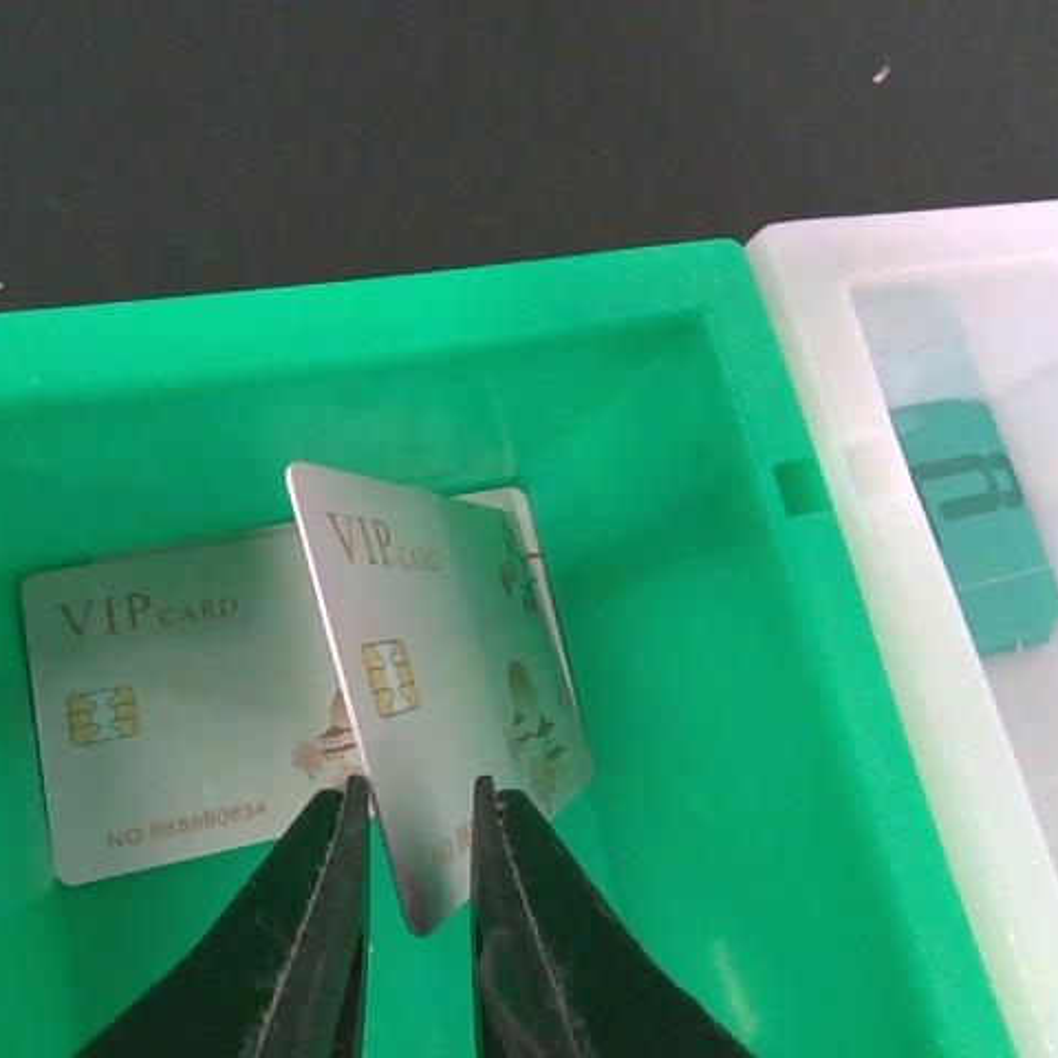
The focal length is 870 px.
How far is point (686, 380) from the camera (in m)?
0.12
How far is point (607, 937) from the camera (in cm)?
6.1
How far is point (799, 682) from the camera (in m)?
0.11
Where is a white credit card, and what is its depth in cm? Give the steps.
Pixel: (190, 710)
Edge pixels: (149, 551), (216, 852)
Size in the image = sqrt((216 - 149)^2 + (852 - 551)^2) = 308 px
True size ≈ 5.5 cm
Distance from the camera = focal length * true size / size in the image = 870 * 5.5 / 308 = 15.5 cm
